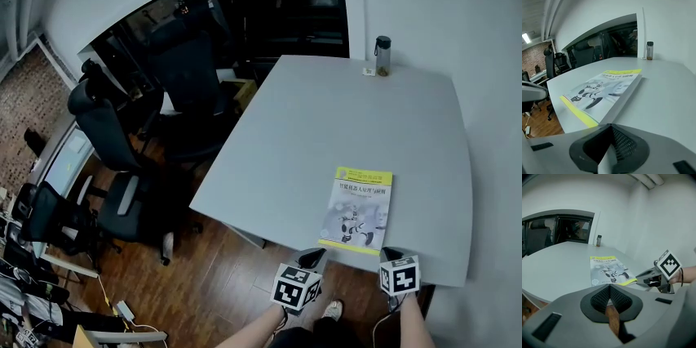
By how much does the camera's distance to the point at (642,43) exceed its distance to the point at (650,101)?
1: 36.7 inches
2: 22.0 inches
2: 22.0 inches
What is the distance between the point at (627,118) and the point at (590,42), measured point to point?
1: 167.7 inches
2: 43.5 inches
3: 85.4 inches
3: 85.4 inches
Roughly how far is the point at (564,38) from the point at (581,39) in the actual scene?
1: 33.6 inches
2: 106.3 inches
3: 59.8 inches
1: 33.6 inches
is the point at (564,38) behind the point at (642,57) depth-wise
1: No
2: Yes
2: Yes
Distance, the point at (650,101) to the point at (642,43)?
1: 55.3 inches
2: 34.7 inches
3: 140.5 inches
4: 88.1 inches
2: 34.7 inches
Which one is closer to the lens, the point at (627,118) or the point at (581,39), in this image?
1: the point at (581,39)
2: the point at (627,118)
2: the point at (627,118)
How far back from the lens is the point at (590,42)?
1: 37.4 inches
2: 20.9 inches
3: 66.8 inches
3: 66.8 inches
